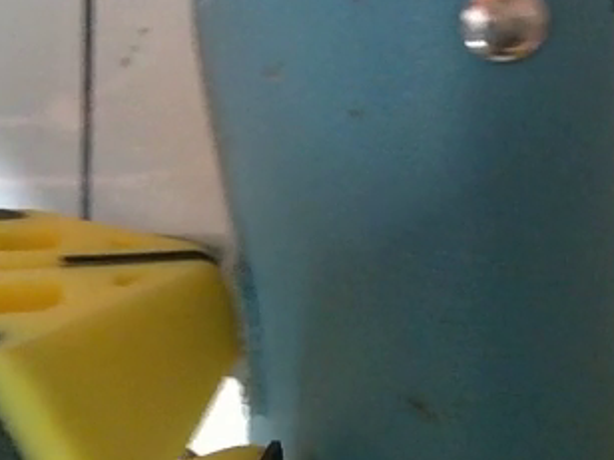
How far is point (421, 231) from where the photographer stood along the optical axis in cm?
7.2

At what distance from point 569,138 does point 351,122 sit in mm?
21

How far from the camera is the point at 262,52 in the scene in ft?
0.286

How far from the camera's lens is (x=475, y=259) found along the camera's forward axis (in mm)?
70

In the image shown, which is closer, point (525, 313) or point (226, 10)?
point (525, 313)

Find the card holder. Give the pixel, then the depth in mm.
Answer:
[433,283], 72 mm

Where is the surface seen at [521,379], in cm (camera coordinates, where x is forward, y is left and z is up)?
(7.1, -2.0, -1.4)

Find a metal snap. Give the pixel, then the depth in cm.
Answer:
[505, 18], 6.4 cm

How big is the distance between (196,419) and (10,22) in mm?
118

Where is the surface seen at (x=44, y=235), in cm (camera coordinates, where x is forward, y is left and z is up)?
(13.3, 4.1, -0.1)

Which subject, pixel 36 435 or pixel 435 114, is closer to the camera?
pixel 435 114

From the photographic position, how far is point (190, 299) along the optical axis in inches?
4.58

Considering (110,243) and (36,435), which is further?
(110,243)

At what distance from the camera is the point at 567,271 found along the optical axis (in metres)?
0.070

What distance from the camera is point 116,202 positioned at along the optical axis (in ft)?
0.557

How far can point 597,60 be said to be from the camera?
6.7 cm

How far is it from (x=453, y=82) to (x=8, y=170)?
6.40 inches

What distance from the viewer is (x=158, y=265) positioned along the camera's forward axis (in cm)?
12.1

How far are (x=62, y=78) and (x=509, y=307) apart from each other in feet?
0.442
